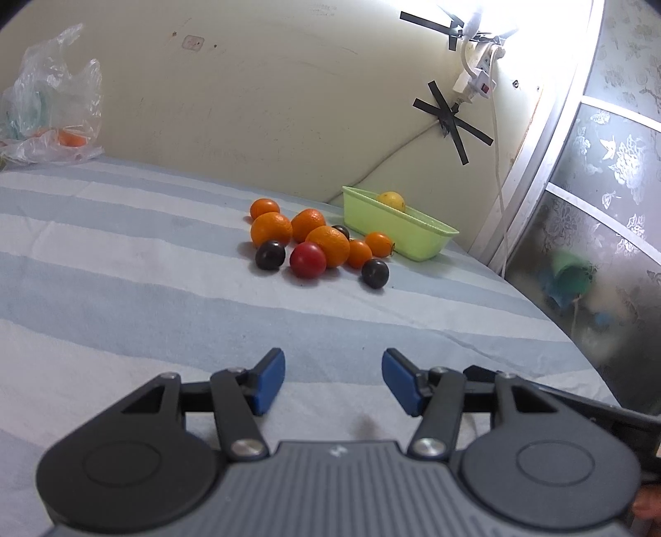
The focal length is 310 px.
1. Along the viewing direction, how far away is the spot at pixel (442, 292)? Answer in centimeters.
36.3 cm
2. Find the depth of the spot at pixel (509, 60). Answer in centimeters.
48.2 cm
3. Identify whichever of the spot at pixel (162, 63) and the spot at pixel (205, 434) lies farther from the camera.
the spot at pixel (162, 63)
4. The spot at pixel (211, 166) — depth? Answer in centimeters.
47.3 cm
